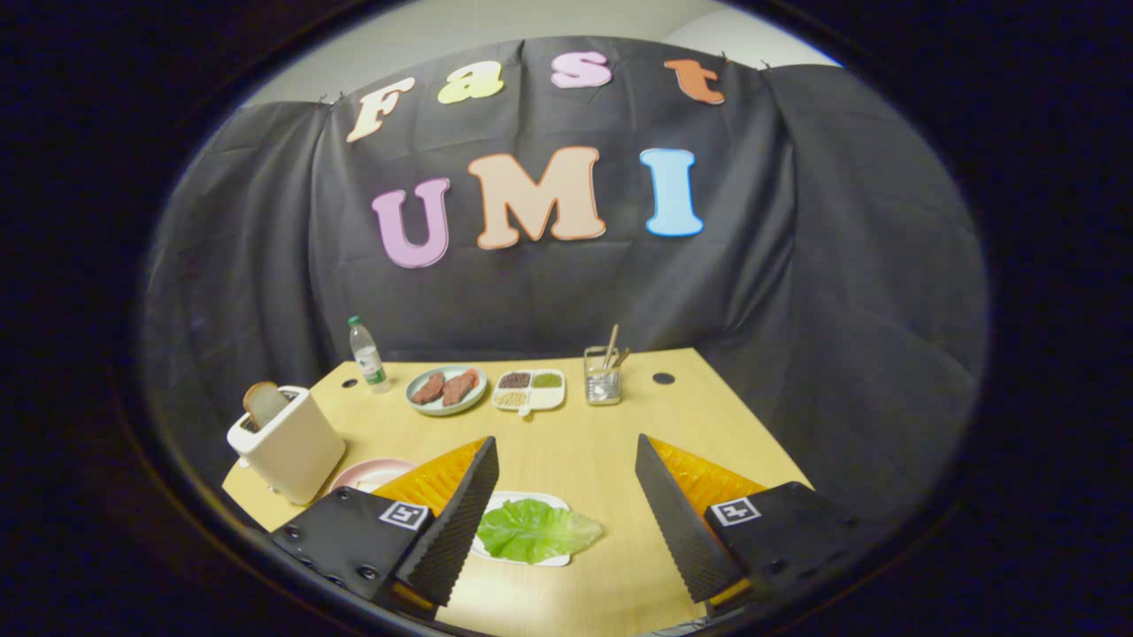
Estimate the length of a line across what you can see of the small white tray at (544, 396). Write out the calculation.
Actual size ≈ 16.3 cm
Opposite edges: (492, 392), (564, 392)
Size in the image = 564 - 492 = 72 px
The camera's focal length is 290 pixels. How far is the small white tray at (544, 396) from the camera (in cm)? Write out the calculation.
Distance from the camera = focal length * actual size / size in the image = 290 * 16.3 / 72 = 65.7 cm
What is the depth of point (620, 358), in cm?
54.6
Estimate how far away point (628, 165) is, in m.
0.676
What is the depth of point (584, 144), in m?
0.656
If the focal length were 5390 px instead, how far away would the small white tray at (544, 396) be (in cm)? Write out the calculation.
Distance from the camera = focal length * actual size / size in the image = 5390 * 16.3 / 72 = 1220.2 cm
